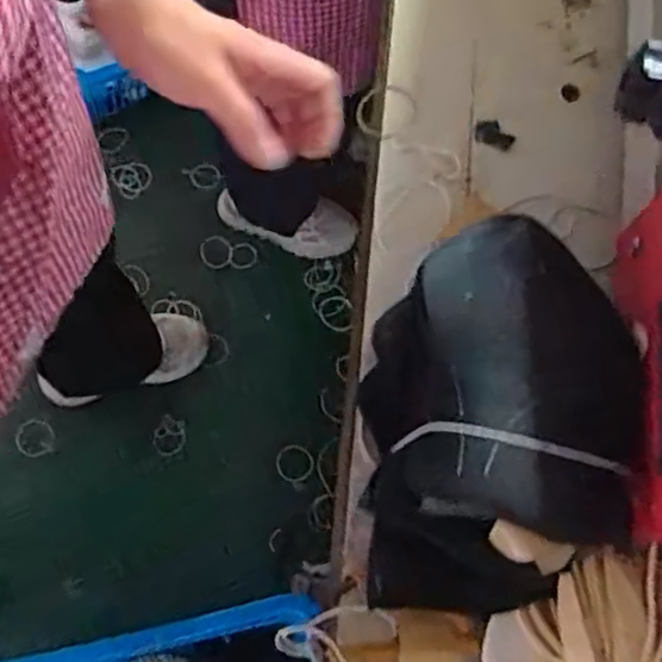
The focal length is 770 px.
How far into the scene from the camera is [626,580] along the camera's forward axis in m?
0.404

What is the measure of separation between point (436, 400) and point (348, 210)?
91.3cm

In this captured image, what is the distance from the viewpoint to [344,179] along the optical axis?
1282mm

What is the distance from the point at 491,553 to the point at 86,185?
1.602 ft

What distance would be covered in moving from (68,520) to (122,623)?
0.183 m

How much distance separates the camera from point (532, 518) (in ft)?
1.240

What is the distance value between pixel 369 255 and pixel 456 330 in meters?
0.135

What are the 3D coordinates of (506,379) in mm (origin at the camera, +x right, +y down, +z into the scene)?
(93, 26, 401)

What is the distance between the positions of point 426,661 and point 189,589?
0.834 metres

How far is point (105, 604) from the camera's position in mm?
1162

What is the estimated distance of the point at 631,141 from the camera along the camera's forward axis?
1.750 ft

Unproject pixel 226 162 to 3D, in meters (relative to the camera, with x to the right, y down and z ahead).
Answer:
(-0.176, -0.284, 1.317)

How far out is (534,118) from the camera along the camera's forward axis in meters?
0.582

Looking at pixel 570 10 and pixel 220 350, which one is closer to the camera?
pixel 570 10

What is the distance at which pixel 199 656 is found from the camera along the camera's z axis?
1060 millimetres

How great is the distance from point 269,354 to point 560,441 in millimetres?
938

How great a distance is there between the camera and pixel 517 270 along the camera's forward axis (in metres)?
0.424

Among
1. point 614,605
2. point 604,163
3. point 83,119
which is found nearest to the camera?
point 614,605

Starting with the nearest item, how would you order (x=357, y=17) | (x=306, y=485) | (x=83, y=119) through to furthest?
1. (x=83, y=119)
2. (x=357, y=17)
3. (x=306, y=485)

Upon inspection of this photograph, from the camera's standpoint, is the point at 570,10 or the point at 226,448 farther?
the point at 226,448

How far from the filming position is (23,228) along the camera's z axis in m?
0.526

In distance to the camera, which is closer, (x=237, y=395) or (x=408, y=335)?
(x=408, y=335)

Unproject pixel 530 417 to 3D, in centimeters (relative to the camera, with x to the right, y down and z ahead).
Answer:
(10.4, 4.5, 39.6)
